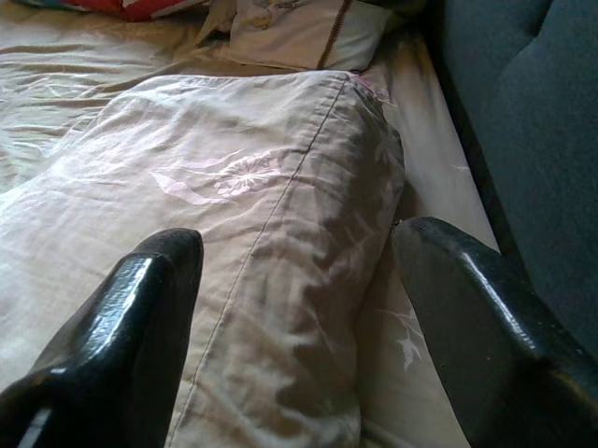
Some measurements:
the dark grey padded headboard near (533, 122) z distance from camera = 35.3 cm
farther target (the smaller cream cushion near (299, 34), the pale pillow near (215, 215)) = the smaller cream cushion
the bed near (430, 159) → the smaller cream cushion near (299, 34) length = 34.1 cm
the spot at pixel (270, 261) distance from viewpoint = 27.4 cm
